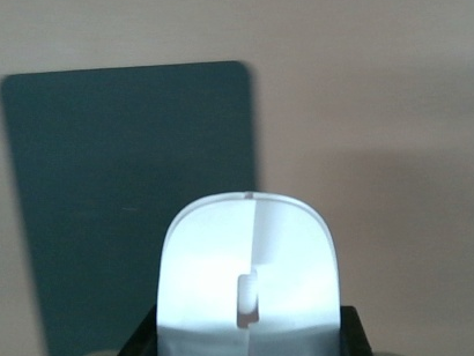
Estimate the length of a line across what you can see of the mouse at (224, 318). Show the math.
Physical span: about 5.3 cm
Opposite edges: (157, 318), (339, 318)
Span in pixels = 339 - 157 = 182 px
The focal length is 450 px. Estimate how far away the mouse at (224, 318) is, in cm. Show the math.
Depth = focal length * physical span / span in pixels = 450 * 5.3 / 182 = 13.1 cm
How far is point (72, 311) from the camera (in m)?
0.31
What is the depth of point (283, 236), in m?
0.13
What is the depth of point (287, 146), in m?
0.28
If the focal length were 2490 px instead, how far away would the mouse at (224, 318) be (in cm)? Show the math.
Depth = focal length * physical span / span in pixels = 2490 * 5.3 / 182 = 72.5 cm
